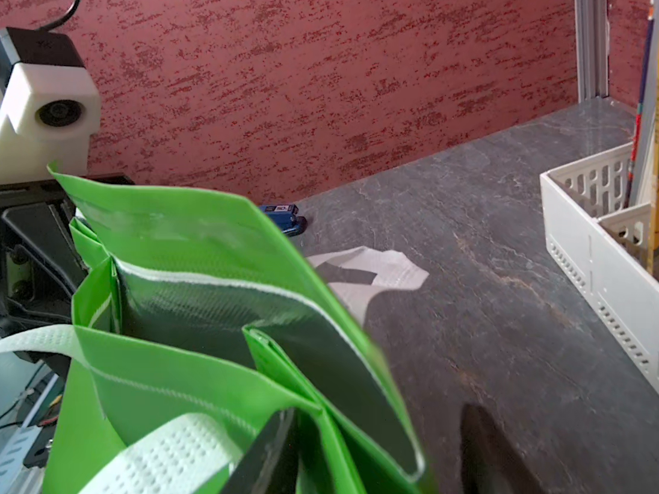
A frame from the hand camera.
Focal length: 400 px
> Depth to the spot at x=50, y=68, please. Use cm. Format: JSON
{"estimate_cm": 20.5}
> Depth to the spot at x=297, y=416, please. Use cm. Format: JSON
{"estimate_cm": 9.3}
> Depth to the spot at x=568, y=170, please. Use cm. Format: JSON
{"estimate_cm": 35.5}
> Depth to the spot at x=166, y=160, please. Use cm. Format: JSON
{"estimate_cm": 72.1}
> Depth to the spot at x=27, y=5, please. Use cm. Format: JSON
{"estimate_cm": 59.3}
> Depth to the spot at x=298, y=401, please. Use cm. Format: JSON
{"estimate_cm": 9.7}
